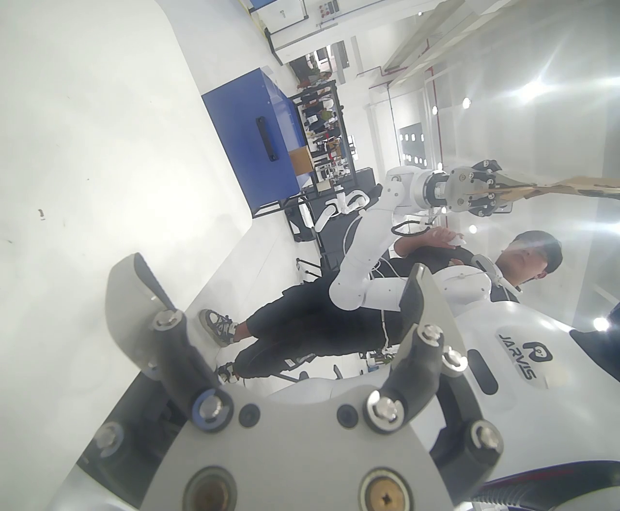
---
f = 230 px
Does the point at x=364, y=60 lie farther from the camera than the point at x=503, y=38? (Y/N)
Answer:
Y.
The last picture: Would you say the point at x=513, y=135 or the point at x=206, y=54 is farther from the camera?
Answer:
the point at x=513, y=135
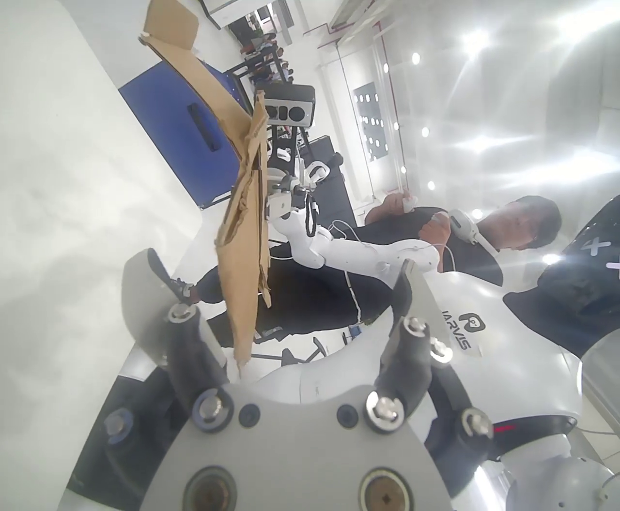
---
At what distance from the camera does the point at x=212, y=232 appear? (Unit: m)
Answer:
It's about 2.19 m away.
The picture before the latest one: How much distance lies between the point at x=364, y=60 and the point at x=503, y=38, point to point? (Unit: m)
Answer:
Roughly 3.48 m in a straight line.
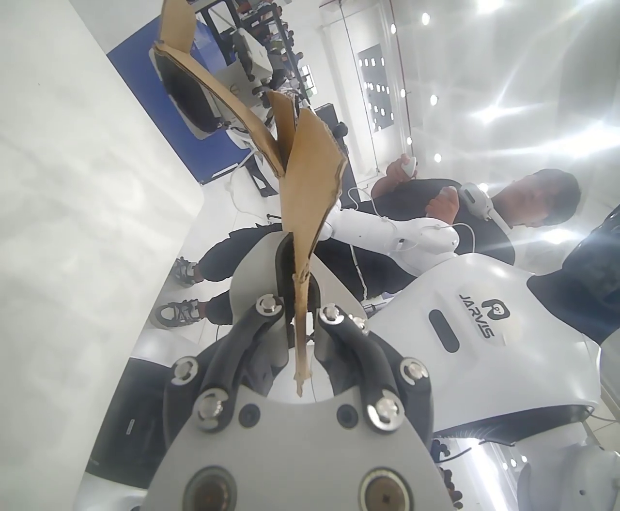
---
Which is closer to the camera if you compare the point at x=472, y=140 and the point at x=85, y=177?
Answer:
Should be the point at x=85, y=177.
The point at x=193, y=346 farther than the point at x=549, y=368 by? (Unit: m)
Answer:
My estimate is 0.60 m.
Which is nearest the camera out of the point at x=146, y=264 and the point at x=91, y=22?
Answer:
The point at x=146, y=264, I think.
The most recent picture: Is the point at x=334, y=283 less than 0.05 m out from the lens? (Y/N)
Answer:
N.
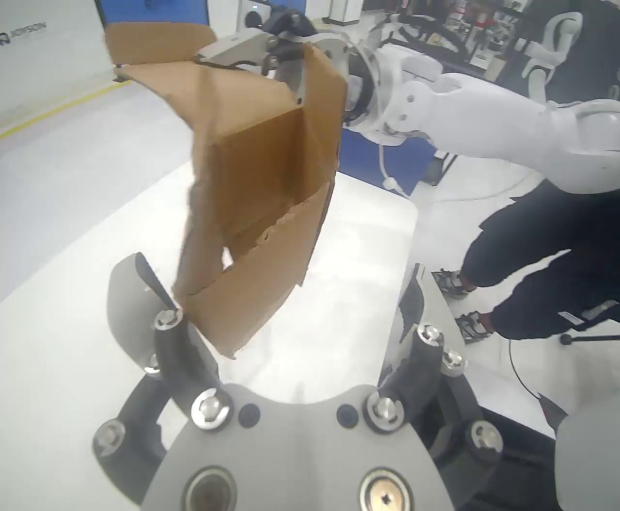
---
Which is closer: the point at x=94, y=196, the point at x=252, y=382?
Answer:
The point at x=252, y=382 is closer.
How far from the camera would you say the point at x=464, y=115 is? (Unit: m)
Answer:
Close to 0.25 m.
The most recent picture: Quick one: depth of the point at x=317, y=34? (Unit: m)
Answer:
Approximately 0.16 m.
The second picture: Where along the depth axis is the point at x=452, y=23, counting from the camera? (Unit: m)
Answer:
That's 3.92 m.
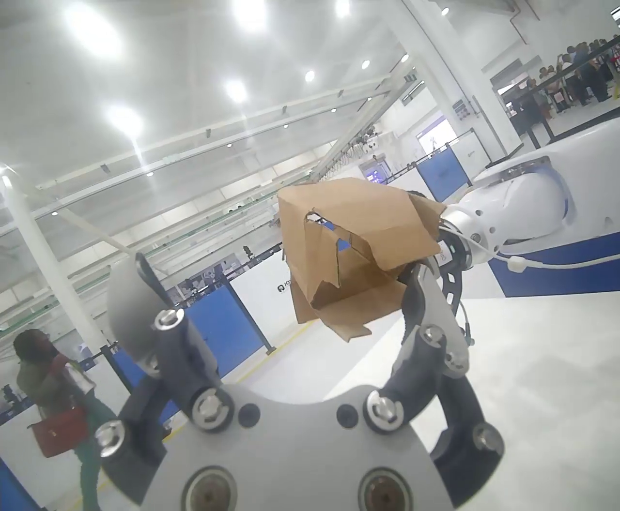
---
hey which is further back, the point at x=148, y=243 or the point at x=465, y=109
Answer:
I'd go with the point at x=148, y=243.
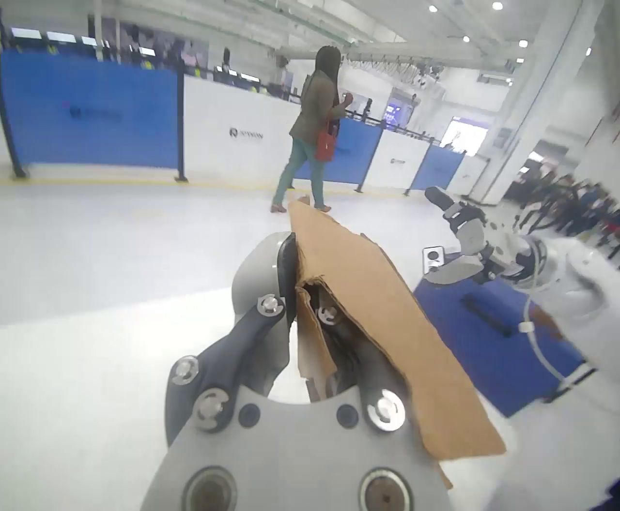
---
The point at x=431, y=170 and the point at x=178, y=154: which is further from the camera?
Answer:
It's the point at x=431, y=170.
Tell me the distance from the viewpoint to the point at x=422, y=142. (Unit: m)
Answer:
About 4.06 m.
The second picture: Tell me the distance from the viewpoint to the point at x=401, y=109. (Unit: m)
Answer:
Depth: 5.95 m.
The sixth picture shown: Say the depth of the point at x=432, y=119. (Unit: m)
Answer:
Maybe 5.89 m.
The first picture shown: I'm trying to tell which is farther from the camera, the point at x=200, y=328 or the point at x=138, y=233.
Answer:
The point at x=200, y=328 sits farther back.
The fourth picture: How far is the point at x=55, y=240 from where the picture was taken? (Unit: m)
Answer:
That's 1.22 m.
